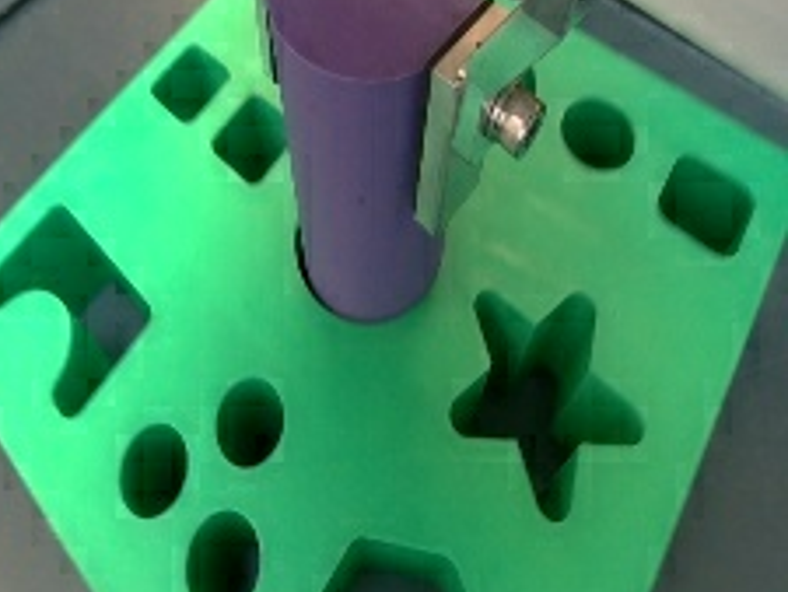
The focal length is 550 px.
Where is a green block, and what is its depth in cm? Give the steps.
Position in the image: (222, 457)
Endpoints: (6, 219), (693, 483)
Apparent span = √((693 − 6)² + (483 − 219)²) = 736 px
Actual span ≈ 24.3 cm
Depth = focal length × actual span ÷ apparent span = 550 × 24.3 ÷ 736 = 18.2 cm
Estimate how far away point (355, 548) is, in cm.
16.2
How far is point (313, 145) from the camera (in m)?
0.130
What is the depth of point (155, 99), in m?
0.230
